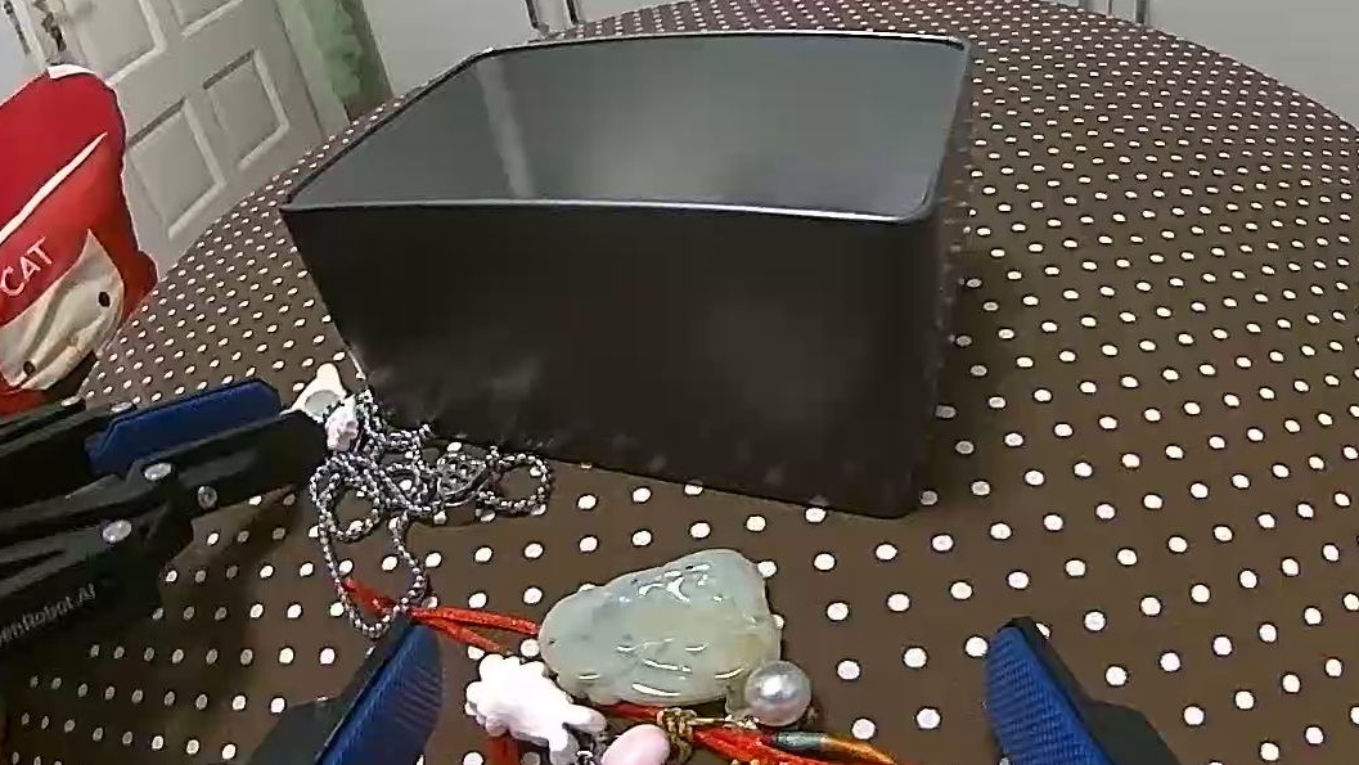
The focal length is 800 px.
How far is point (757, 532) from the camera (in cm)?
16.1
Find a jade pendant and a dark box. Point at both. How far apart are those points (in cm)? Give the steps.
Jade pendant: pixel (661, 635), depth ≈ 13.7 cm
Dark box: pixel (661, 250), depth ≈ 13.0 cm
Gap in the image plane ≈ 6.6 cm
Depth gap = 13.7 - 13.0 = 0.7 cm
Distance = sqrt(gap in the image plane^2 + depth gap^2) = sqrt(6.6^2 + 0.7^2) = 6.6 cm
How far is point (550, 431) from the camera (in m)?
0.175
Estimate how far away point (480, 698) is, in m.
0.132
